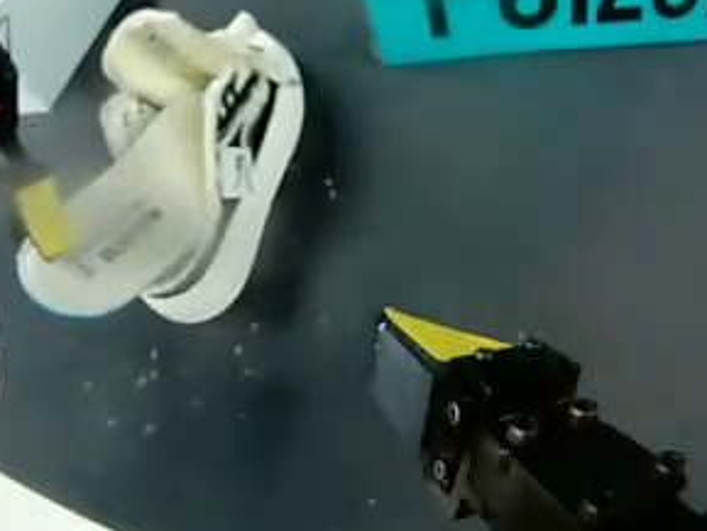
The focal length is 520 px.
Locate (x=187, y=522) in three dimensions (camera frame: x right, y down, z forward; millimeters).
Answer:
(-85, 160, 276)

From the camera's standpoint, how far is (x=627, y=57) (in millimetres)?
364

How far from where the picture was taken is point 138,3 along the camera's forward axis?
0.583m

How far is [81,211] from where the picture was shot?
0.254 meters

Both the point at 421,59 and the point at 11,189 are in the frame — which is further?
the point at 421,59

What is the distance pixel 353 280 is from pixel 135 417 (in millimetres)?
168

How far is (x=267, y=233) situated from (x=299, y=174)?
2.13 inches

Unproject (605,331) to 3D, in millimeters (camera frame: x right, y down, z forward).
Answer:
(152, 47, 283)

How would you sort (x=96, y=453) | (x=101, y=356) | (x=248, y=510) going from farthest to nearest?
(x=101, y=356) > (x=96, y=453) > (x=248, y=510)

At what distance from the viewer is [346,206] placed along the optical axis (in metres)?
0.362

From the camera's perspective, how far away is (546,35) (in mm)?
370

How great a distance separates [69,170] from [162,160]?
229mm

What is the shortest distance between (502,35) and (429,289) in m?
0.211

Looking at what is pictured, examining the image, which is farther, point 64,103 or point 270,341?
point 64,103

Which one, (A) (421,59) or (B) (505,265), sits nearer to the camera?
(B) (505,265)

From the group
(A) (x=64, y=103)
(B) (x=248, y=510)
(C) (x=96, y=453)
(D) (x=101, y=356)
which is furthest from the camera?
(A) (x=64, y=103)

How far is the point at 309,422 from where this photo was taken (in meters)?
0.296

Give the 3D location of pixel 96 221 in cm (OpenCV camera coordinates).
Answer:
(-13.9, -2.1, 25.7)

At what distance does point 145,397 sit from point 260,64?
0.257 metres

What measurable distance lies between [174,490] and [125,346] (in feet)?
0.376

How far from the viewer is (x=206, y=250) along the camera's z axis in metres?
0.305

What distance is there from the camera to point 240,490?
0.282 metres

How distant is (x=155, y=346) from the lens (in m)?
0.338
